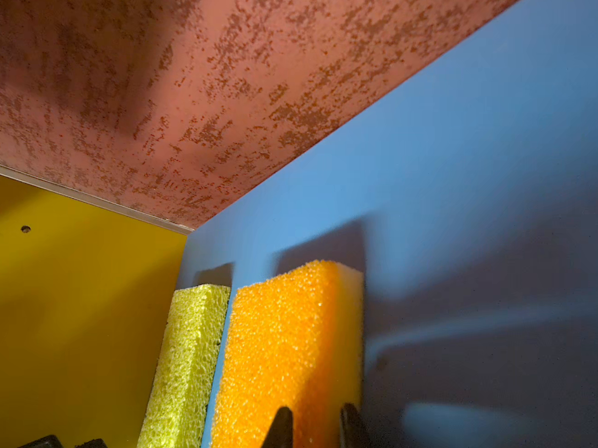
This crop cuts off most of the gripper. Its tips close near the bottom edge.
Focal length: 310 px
how much left or right till im lined up with the yellow sponge at (x=294, y=345)
(in meters)

left by 0.006 m

if the hand moves 0.037 m straight ahead, does it still fall short of the yellow sponge at (x=294, y=345)

no

